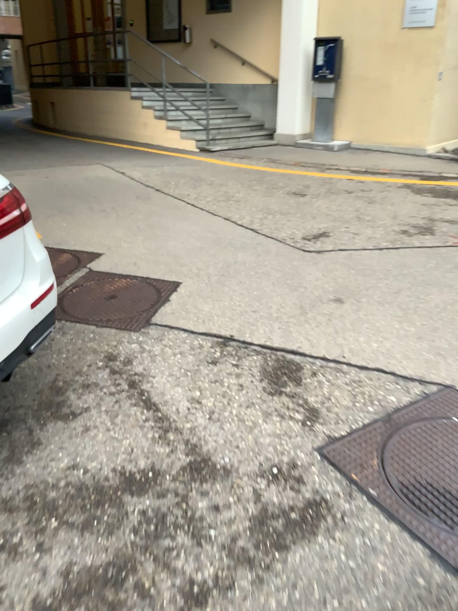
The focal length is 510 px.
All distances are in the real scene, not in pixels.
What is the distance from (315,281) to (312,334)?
0.78m

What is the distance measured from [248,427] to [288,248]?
2297mm

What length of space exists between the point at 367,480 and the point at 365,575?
0.40m

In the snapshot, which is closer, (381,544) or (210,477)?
(381,544)

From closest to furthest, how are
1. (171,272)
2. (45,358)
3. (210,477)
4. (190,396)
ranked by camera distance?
(210,477) < (190,396) < (45,358) < (171,272)

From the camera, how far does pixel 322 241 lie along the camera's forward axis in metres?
4.36

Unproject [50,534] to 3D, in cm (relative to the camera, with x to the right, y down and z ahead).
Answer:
(-57, 75, 163)

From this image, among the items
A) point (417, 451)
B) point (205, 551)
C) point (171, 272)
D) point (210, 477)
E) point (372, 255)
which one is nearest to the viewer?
point (205, 551)

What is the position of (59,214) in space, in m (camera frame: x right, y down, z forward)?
(-1.57, -0.78, 4.75)

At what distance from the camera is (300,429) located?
2.13m

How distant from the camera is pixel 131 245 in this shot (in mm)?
4113

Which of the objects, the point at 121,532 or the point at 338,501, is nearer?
the point at 121,532

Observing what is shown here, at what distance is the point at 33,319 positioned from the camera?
6.43 ft

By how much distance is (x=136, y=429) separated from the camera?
6.92 feet

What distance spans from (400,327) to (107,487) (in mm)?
1893

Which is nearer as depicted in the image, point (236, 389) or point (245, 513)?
point (245, 513)

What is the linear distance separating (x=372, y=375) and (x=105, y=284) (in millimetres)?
1847

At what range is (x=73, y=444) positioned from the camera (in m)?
2.03

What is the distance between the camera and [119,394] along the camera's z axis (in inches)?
92.1

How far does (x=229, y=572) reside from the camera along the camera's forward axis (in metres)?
1.52

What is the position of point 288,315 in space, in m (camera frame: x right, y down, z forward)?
(0.36, 0.10, 3.06)

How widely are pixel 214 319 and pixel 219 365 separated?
0.47m

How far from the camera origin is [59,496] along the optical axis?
1.77m
